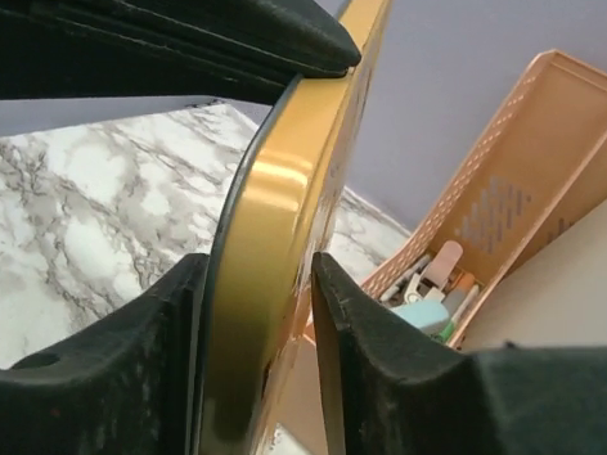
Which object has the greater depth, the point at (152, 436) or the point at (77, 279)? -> The point at (77, 279).
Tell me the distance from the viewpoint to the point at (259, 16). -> Roughly 90 mm.
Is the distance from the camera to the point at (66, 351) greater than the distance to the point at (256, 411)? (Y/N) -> N.
